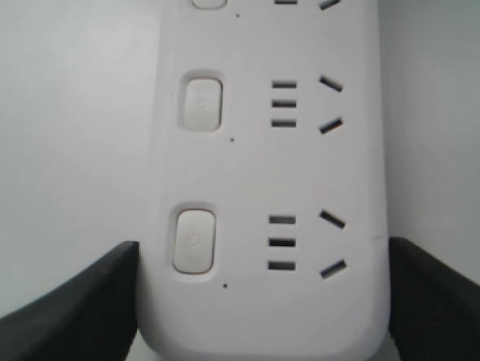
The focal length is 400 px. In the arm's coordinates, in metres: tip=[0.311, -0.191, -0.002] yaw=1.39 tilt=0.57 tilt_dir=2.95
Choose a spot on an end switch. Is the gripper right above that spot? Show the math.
End switch: at (194, 240)
Going straight down, the gripper lands at: (263, 282)
Offset right in the picture ≈ -0.018 m
Offset up in the picture ≈ 0.012 m
Picture right, in the arm's axes = (cos(yaw), sin(yaw)) = (cos(1.39), sin(1.39)) = (0.180, 0.984)
Picture up, in the arm's axes = (-sin(yaw), cos(yaw)) = (-0.984, 0.180)
Move = offset right · picture right + offset up · picture up = -0.018 · (0.180, 0.984) + 0.012 · (-0.984, 0.180) = (-0.015, -0.016) m
Goal = tip + move = (0.311, -0.191) + (-0.015, -0.016) = (0.296, -0.207) m
Length of the move = √((-0.015)² + (-0.016)²) = 0.022 m
Lined up (within 0.02 m)? 0.022 ≥ 0.02, so no
